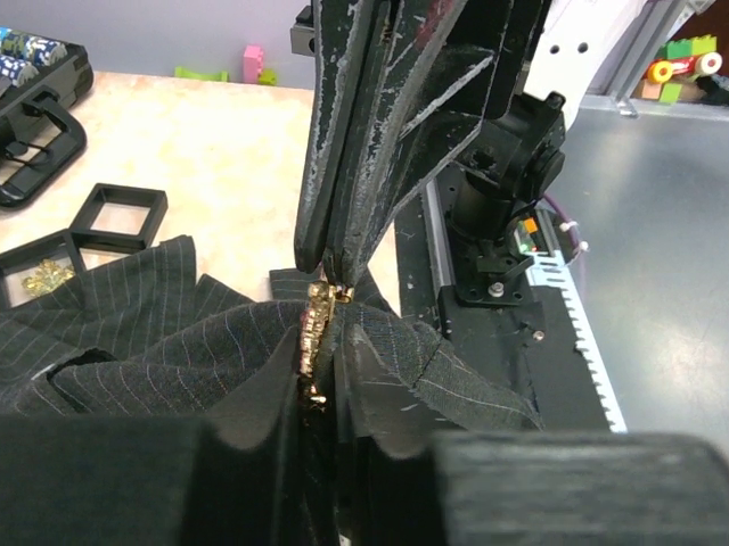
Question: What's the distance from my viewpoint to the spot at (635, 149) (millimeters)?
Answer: Roughly 647 millimeters from the viewpoint.

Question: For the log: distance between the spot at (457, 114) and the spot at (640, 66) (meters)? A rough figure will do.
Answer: The distance is about 0.68 meters.

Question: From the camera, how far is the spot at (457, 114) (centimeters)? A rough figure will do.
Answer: Estimated at 16 centimeters.

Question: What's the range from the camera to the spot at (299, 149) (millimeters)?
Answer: Close to 563 millimeters.

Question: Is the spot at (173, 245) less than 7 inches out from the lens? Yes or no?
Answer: no

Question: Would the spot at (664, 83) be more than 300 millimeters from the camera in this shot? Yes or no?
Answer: yes

